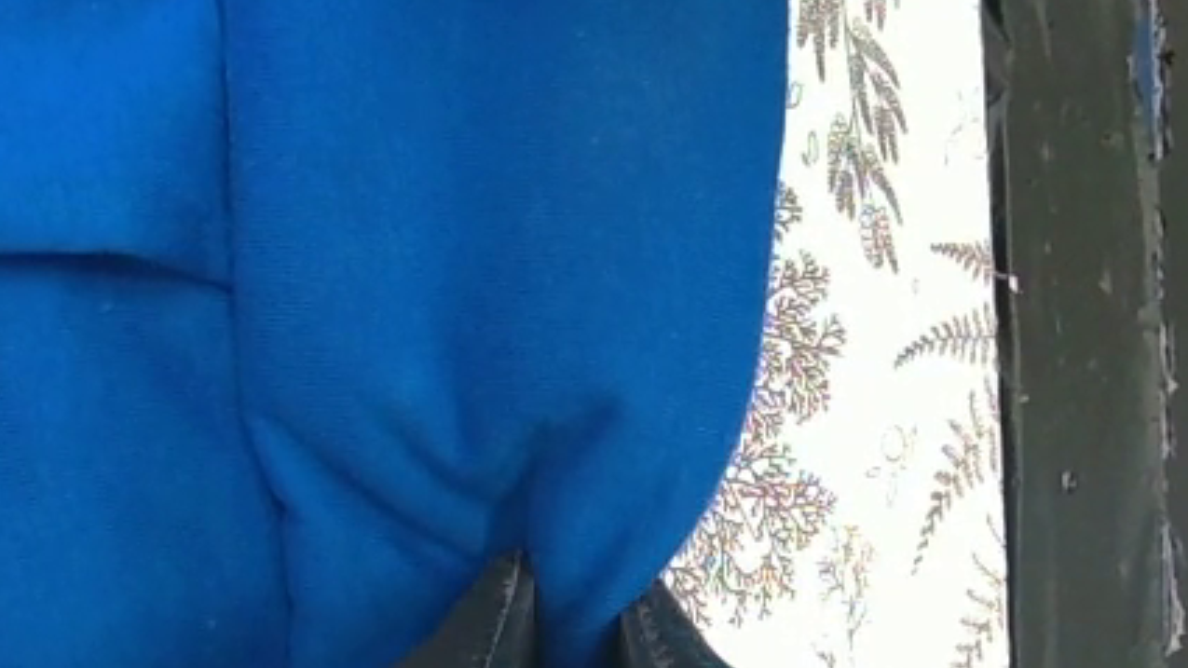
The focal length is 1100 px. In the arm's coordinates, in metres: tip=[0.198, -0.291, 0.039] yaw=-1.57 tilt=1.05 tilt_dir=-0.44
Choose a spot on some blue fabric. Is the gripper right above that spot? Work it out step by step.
Blue fabric: at (244, 194)
Where the gripper would land: (499, 576)
Gap right in the picture ≈ -0.044 m
Gap up in the picture ≈ 0.048 m
Picture right, in the arm's axes = (cos(yaw), sin(yaw)) = (cos(-1.57), sin(-1.57)) = (0.001, -1.000)
Picture up, in the arm's axes = (-sin(yaw), cos(yaw)) = (1.000, 0.001)
Move = gap right * picture right + gap up * picture up = -0.044 * (0.001, -1.000) + 0.048 * (1.000, 0.001) = (0.048, 0.044) m
Goal = tip + move = (0.198, -0.291) + (0.048, 0.044) = (0.246, -0.247) m
Length of the move = sqrt(0.048^2 + 0.044^2) = 0.065 m
Lined up (within 0.02 m)? 0.065 >= 0.02, so no
